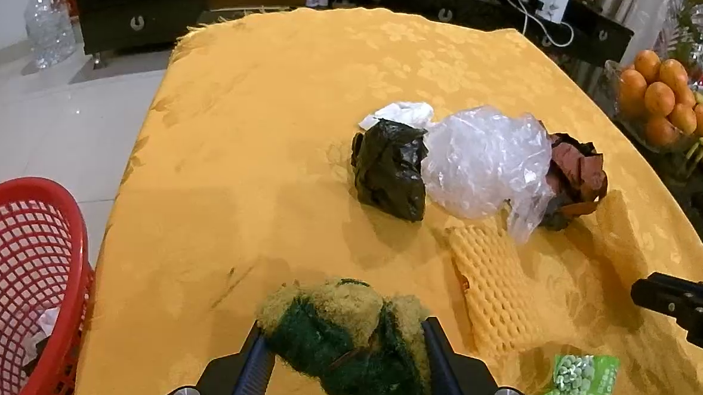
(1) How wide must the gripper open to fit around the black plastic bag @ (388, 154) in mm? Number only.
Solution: 40
